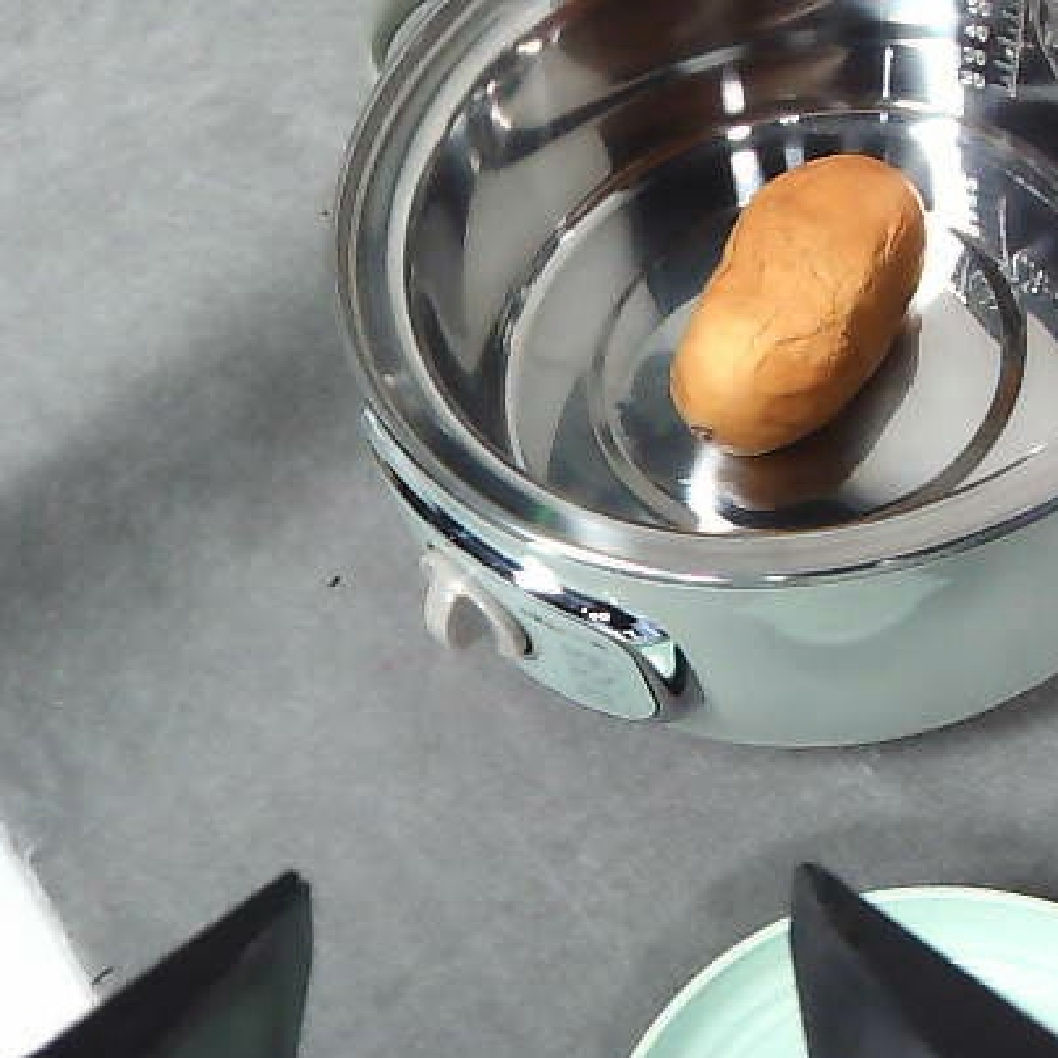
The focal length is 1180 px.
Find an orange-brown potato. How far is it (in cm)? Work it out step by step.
Position in the image: (800, 315)
Endpoints: (730, 452), (875, 161)
Size in pixels = √((875 - 730)² + (452 - 161)²) = 325 px
Actual size ≈ 8.8 cm
Distance from the camera = focal length × actual size / size in pixels = 1180 × 8.8 / 325 = 32.0 cm
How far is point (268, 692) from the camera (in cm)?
43.2
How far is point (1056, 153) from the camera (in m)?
0.350
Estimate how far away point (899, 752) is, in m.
0.368
